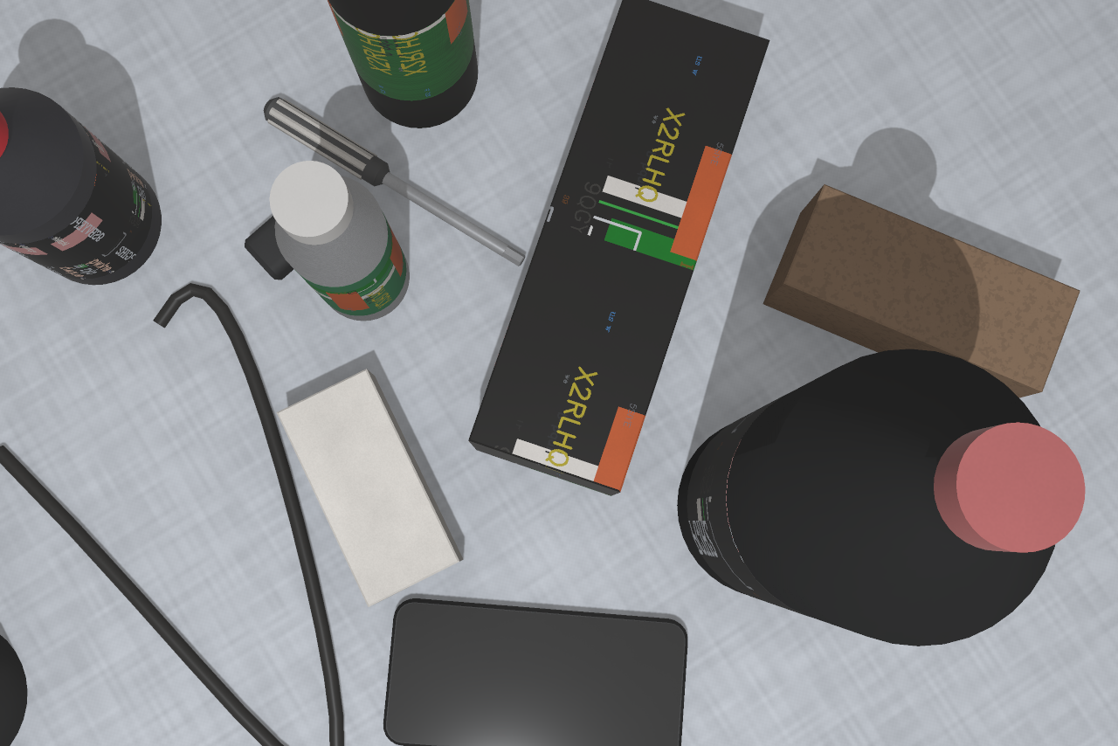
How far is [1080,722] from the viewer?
1.871 feet

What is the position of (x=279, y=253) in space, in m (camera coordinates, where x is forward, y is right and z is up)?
(0.576, -0.136, 0.058)

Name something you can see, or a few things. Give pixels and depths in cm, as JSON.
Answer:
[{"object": "screwdriver", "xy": [370, 168], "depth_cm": 58.6}, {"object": "phone", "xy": [533, 677], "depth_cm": 56.1}]

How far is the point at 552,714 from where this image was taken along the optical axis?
559 millimetres

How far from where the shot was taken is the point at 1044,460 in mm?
274

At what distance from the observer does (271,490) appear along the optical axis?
0.579 meters

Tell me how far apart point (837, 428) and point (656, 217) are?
0.707ft

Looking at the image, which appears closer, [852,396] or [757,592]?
[852,396]

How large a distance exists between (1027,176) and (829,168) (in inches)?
4.02

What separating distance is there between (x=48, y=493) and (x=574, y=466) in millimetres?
262

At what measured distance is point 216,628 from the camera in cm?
57.0

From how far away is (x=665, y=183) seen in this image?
0.529 m

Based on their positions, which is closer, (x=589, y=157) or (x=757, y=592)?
(x=757, y=592)

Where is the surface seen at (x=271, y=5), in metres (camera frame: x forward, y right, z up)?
(0.610, -0.149, 0.190)

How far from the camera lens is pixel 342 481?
21.67 inches

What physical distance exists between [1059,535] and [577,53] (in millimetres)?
408

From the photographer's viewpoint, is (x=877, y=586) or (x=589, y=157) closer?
(x=877, y=586)

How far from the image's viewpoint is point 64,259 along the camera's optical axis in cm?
53.5
